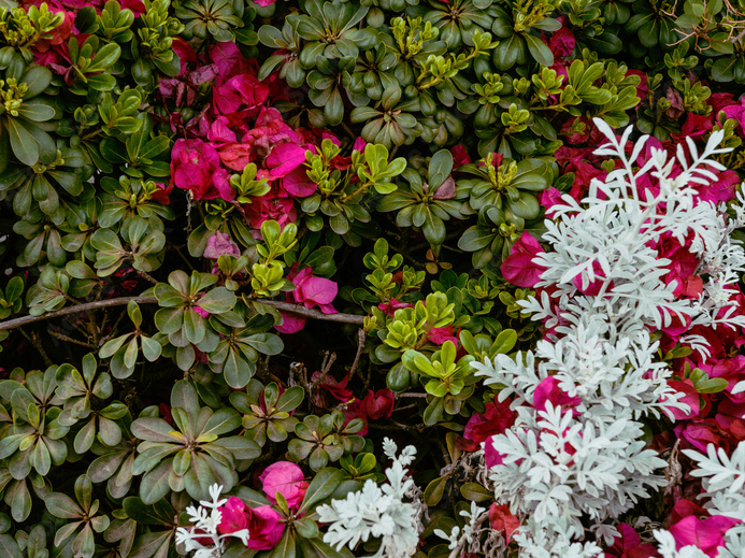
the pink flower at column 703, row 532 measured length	5.0 cm
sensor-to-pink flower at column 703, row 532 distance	68.4 cm
